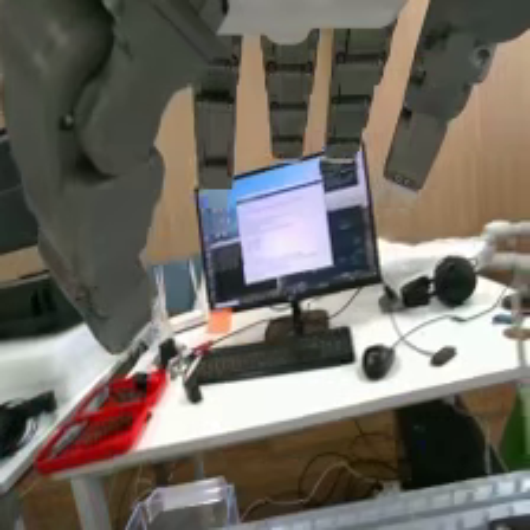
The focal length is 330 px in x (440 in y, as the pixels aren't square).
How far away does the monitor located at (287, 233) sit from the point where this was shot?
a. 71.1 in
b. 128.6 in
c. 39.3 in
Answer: c
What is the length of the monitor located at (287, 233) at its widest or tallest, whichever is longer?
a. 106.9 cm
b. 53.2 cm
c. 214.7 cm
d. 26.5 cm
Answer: b
